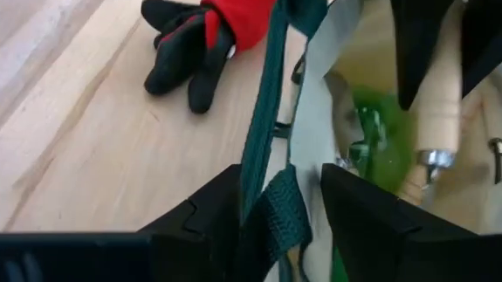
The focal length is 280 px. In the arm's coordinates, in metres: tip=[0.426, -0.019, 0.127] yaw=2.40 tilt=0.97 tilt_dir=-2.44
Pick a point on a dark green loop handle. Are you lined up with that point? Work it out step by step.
Dark green loop handle: pixel (265, 134)
Where the gripper would land if it went straight down: (281, 174)
Error right in the image ≈ -0.006 m
Error up in the image ≈ 0.019 m
Image right, in the arm's axes = (cos(yaw), sin(yaw)) = (cos(2.40), sin(2.40)) = (-0.737, 0.675)
Image up, in the arm's axes = (-sin(yaw), cos(yaw)) = (-0.675, -0.737)
Move = error right · image right + error up · image up = -0.006 · (-0.737, 0.675) + 0.019 · (-0.675, -0.737) = (-0.008, -0.018) m
Goal = tip + move = (0.426, -0.019) + (-0.008, -0.018) = (0.418, -0.037) m
Length of the move = √((-0.008)² + (-0.018)²) = 0.01970 m
Lined up (within 0.02 m)? 0.01970 < 0.02, so yes
